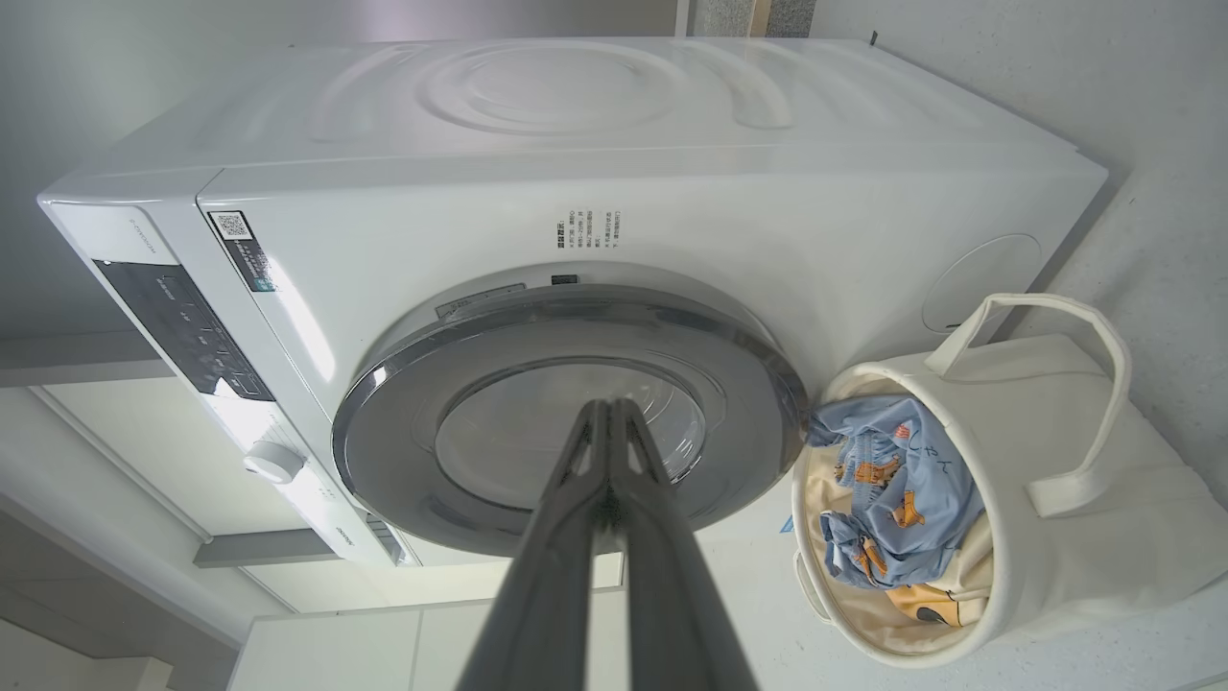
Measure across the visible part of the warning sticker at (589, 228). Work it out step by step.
Physical span ≈ 5.0 cm
Edge pixels: (554, 228), (622, 228)
Span in pixels = 622 - 554 = 68 px
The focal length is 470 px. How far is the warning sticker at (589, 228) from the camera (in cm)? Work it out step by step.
Distance from the camera = focal length * physical span / span in pixels = 470 * 5.0 / 68 = 34.6 cm
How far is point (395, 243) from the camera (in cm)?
34.7
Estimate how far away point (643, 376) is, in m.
0.47
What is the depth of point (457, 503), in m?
0.56
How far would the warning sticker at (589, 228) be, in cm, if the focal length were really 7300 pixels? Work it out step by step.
Distance from the camera = focal length * physical span / span in pixels = 7300 * 5.0 / 68 = 536.8 cm
